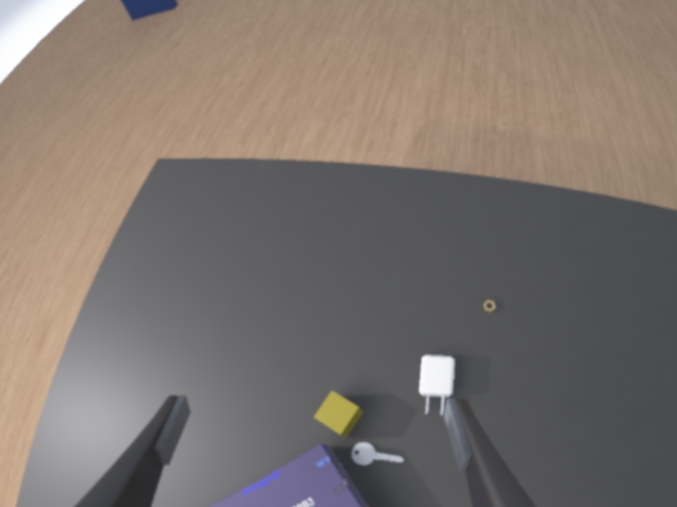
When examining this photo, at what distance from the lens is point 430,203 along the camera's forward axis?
432 millimetres

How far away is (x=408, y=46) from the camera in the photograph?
167.6 centimetres

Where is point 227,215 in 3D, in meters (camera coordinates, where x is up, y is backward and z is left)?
(0.046, -0.479, 0.132)

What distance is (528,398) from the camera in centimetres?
31.3

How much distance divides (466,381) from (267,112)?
149.1 cm

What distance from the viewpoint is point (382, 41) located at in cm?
173.1

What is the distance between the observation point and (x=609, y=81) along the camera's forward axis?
1.383m

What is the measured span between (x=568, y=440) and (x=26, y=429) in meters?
1.585

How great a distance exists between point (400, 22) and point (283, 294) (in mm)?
1863

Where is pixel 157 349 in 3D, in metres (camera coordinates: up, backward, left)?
(-0.100, -0.405, 0.194)

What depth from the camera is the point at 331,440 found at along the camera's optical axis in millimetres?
328

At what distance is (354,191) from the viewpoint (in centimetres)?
46.0

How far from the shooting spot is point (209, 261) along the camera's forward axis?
449mm

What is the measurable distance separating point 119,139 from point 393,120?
1.299 meters

